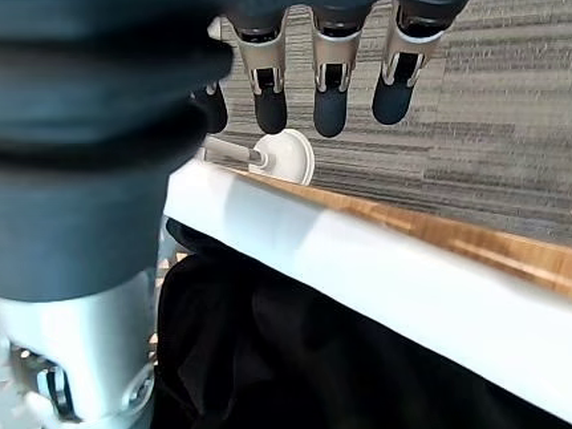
Is point column 321, row 19 nearer the camera than point column 381, row 245, or is it the reverse?
Options: point column 381, row 245 | point column 321, row 19
=> point column 381, row 245
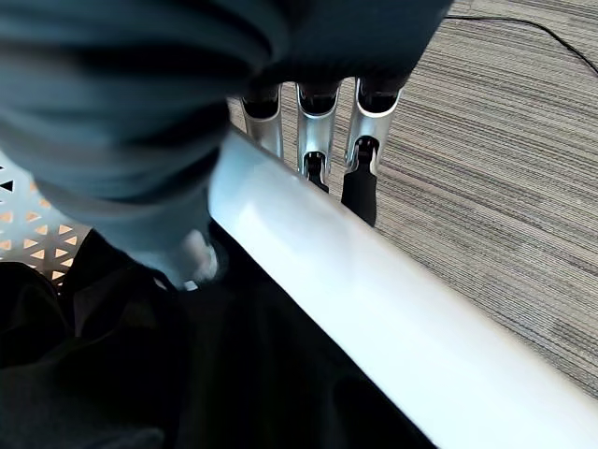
Is point column 344, row 320 nearer the camera than point column 558, row 256, or is it the reverse?
Options: point column 558, row 256 | point column 344, row 320
=> point column 344, row 320
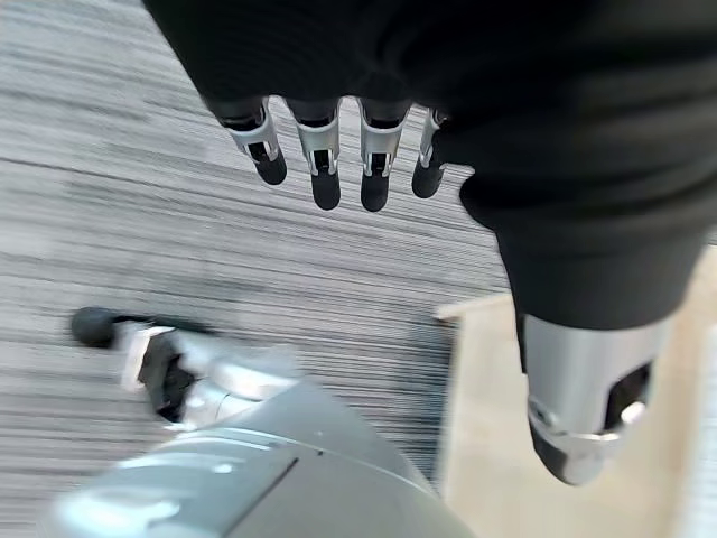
Is point column 255, row 249 nearer the camera than point column 312, row 407, or is it the reverse?
Options: point column 255, row 249 | point column 312, row 407
=> point column 312, row 407
